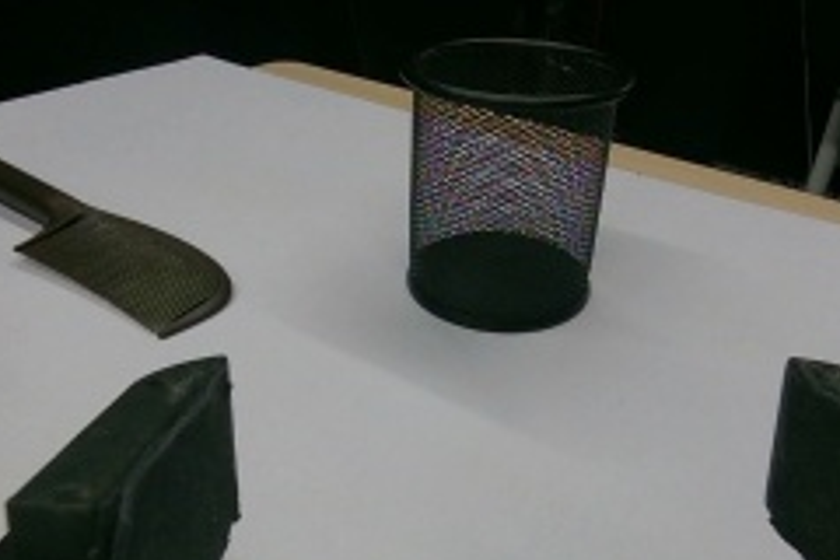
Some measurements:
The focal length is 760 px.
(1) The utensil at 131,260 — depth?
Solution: 34.3 cm, roughly.
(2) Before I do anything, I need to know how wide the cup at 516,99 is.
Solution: I'd estimate 7.6 cm.
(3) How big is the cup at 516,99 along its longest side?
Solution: around 12.6 cm
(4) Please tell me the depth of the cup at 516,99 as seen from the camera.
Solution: Close to 26.1 cm.
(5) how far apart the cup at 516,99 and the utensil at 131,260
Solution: They're about 19.0 cm apart.
